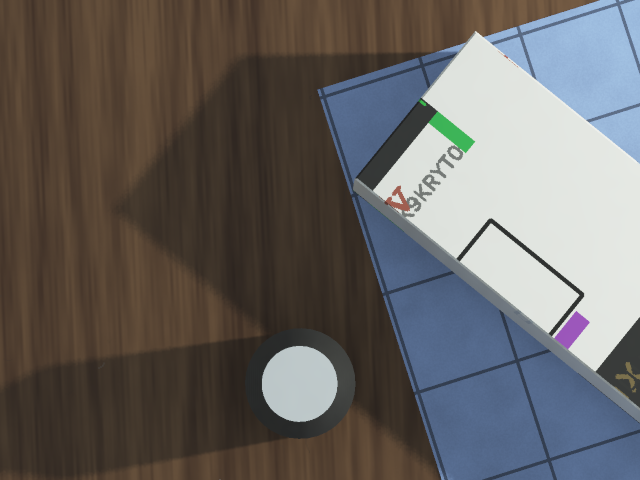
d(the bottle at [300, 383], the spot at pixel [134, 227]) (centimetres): 13.5
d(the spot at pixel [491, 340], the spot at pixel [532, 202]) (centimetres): 8.6
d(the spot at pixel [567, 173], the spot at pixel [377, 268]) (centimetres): 10.6
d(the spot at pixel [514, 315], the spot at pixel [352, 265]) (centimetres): 7.8
